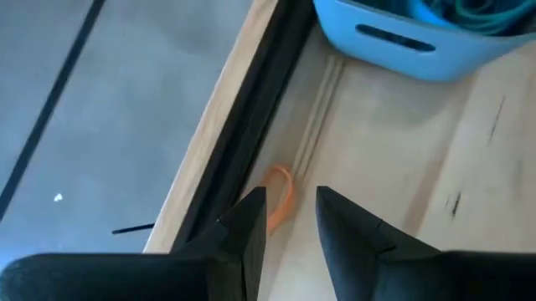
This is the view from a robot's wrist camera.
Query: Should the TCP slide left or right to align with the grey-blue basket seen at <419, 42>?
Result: I'm going with right.
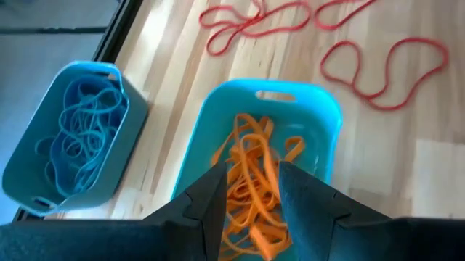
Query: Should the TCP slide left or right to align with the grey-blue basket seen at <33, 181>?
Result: I'm going with left.
